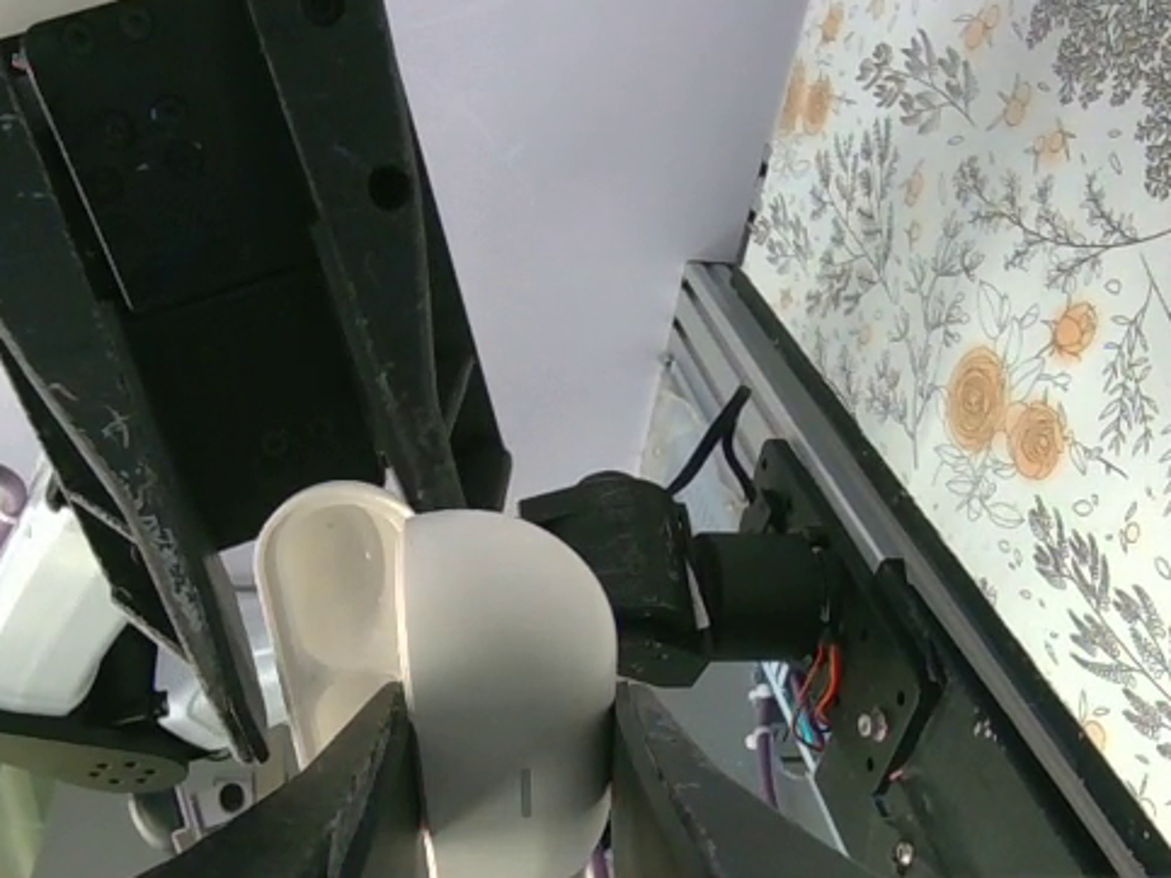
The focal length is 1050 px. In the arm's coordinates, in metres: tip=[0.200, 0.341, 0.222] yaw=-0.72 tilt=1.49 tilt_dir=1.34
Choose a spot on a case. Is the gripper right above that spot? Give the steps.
Case: at (517, 813)
Where the gripper would land: (515, 698)
Offset right in the picture: about 0.015 m
Offset up in the picture: about -0.015 m
Picture right, in the arm's axes = (cos(yaw), sin(yaw)) = (cos(-0.72), sin(-0.72)) = (0.752, -0.659)
Picture up, in the arm's axes = (-sin(yaw), cos(yaw)) = (0.659, 0.752)
Move = offset right * picture right + offset up * picture up = 0.015 * (0.752, -0.659) + (-0.015) * (0.659, 0.752) = (0.001, -0.021) m
Goal = tip + move = (0.200, 0.341) + (0.001, -0.021) = (0.201, 0.320) m
Length of the move = sqrt(0.001^2 + (-0.021)^2) = 0.021 m
Lined up (within 0.02 m)? 0.021 >= 0.02, so no
